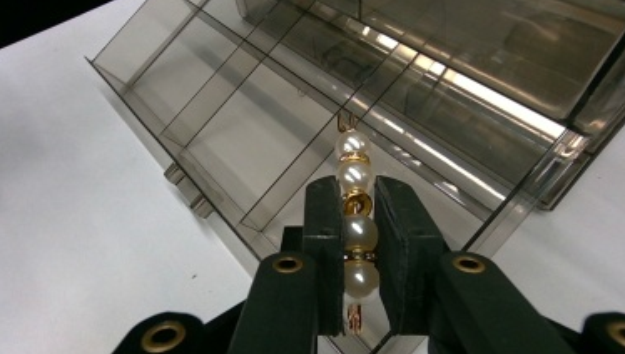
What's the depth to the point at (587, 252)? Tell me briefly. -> The depth is 5.5 inches.
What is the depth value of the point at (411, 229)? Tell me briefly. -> The depth is 2.9 inches.
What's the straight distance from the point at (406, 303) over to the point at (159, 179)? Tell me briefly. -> About 6.2 inches apart.
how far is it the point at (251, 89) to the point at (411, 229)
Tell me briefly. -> About 6.8 inches.
